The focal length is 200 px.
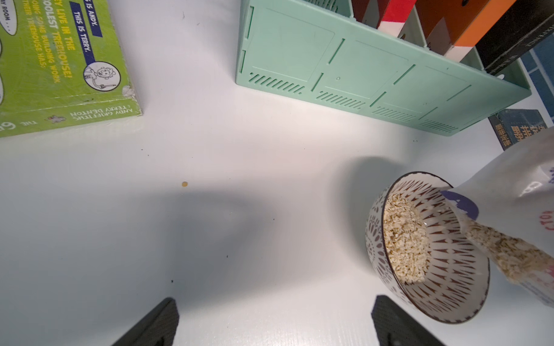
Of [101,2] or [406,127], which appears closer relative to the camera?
[101,2]

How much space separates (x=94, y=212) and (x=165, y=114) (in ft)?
0.299

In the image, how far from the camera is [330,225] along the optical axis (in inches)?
7.99

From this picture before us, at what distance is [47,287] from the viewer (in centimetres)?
12.5

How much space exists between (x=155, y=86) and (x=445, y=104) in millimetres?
315

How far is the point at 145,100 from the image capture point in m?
0.184

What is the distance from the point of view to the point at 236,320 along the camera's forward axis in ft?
0.498

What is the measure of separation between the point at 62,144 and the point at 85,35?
0.078 m

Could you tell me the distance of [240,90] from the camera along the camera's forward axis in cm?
21.9

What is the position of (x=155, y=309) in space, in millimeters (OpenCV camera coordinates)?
(-83, 87, 134)

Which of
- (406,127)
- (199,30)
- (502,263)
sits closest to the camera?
(502,263)

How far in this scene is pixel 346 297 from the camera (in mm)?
184

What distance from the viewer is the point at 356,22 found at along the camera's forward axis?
0.549ft

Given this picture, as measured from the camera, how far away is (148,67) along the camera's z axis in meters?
0.195

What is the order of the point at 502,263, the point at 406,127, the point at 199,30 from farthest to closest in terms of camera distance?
the point at 406,127, the point at 199,30, the point at 502,263

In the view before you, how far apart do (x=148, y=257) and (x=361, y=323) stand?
0.189 m

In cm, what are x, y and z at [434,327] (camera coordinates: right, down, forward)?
(16.3, 14.9, 20.4)

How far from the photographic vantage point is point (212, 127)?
0.643 ft

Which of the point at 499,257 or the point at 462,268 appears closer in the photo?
the point at 499,257

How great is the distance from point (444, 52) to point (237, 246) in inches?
10.17

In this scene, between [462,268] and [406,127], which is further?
[406,127]

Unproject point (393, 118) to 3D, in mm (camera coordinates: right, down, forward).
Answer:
(151, -65, 269)

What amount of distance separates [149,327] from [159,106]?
0.169 m
